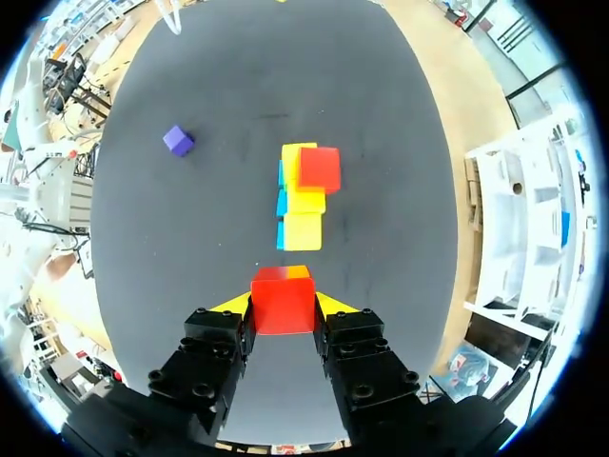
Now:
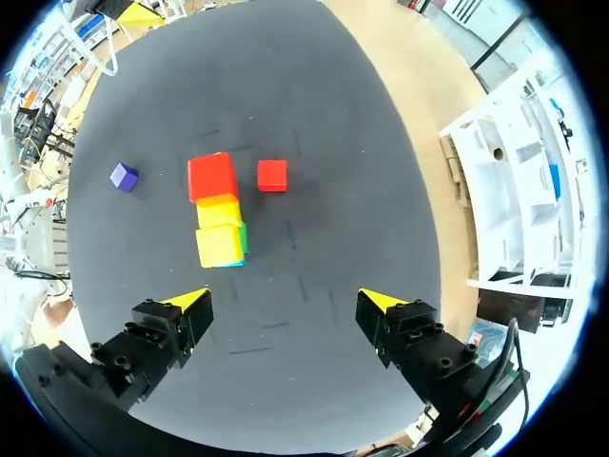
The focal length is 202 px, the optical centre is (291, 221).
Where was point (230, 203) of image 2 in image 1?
[322, 193]
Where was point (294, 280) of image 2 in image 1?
[340, 271]
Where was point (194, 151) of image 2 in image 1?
[261, 130]
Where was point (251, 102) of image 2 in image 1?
[323, 96]
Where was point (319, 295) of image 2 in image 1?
[358, 288]
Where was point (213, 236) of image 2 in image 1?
[302, 222]
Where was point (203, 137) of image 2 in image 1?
[272, 118]
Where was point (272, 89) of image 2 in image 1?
[343, 88]
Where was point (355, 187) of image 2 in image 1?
[404, 197]
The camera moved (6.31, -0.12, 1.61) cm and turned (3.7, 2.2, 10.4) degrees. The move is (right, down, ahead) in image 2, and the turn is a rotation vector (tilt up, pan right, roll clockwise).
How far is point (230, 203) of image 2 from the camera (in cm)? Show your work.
Match in image 1: (322, 193)
Lens distortion: small
Corrected for the turn = (322, 193) rotated by (-3.7, -2.2, -10.4) degrees = (310, 202)
Parallax in x = 310 − 230 = 80 px
Pixels from centre = 310 − 291 = 19 px
Depth = (focal length × move right − pixels from centre × move ahead) / parallax = (202 × 6.31 − 19 × 1.61) / 80 = (1274.62 − 30.59) / 80 = 1244.03 / 80 = 15.6 cm
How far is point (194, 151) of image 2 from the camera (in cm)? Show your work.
Match in image 1: (261, 130)
Lens distortion: too large to triangulate
Estimated depth ≈ 24.4 cm
